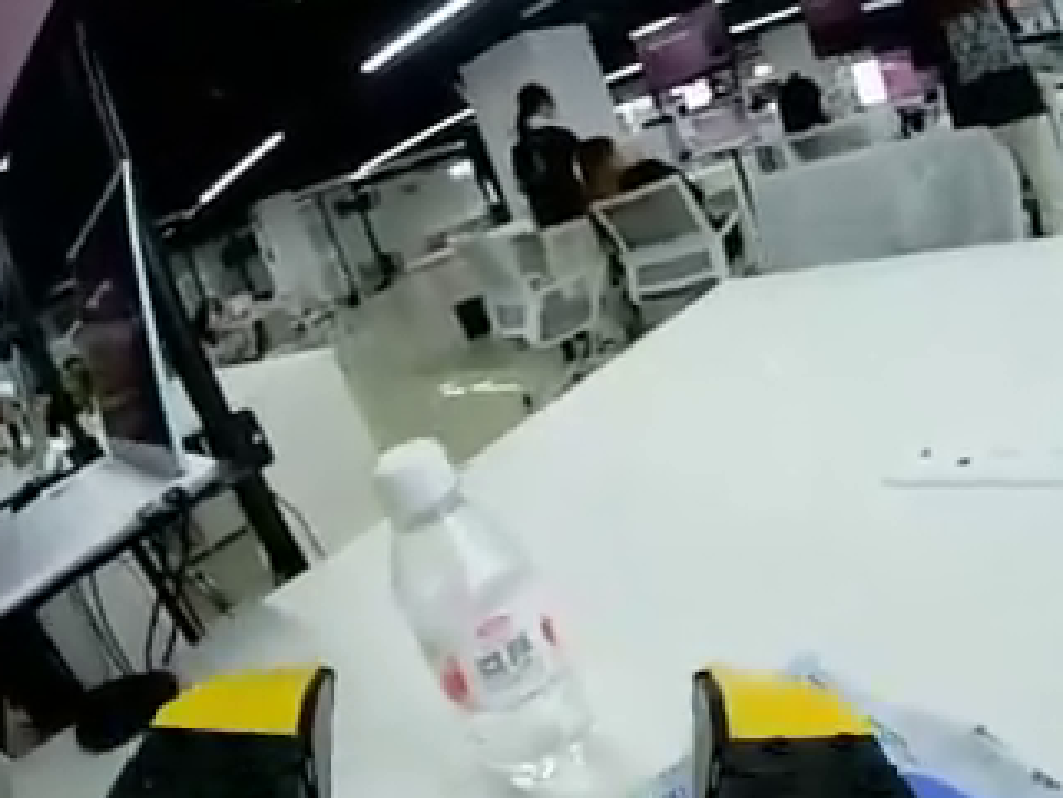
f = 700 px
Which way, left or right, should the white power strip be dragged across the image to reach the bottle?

left

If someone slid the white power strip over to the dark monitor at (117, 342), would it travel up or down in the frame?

up

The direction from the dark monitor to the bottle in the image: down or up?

down

